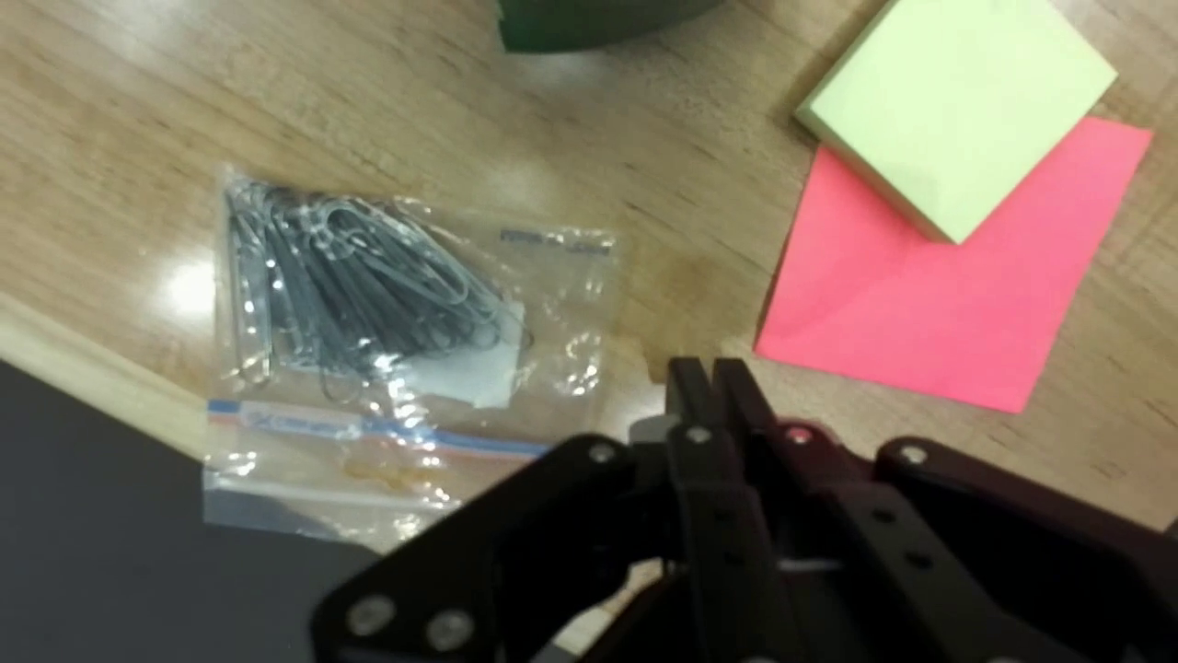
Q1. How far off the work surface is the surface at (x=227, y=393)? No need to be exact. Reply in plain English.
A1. Its height is 0 centimetres.

